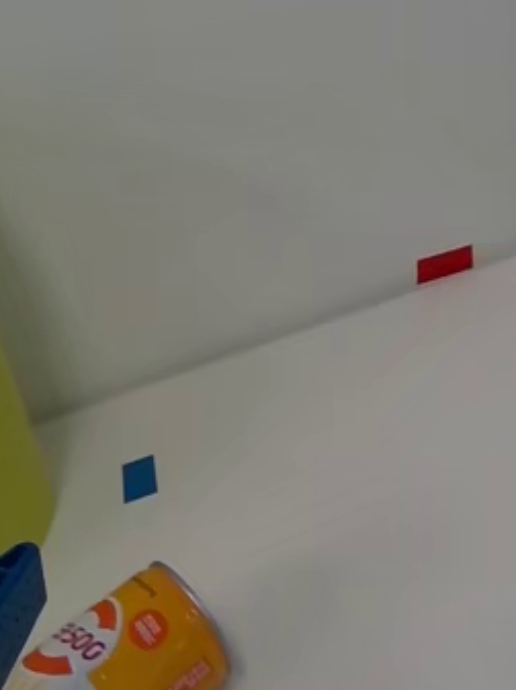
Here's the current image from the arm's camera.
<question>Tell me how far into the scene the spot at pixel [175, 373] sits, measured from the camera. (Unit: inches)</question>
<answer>About 21.9 in.</answer>
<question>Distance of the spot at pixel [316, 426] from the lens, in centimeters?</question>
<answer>That's 45.9 cm.</answer>
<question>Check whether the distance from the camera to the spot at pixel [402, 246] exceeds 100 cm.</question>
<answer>No.</answer>
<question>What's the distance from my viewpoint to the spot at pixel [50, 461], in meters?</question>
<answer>About 0.502 m from the camera.</answer>
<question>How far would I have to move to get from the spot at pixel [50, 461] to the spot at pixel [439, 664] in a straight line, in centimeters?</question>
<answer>approx 28.4 cm</answer>
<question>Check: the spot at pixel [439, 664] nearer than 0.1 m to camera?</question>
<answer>No.</answer>
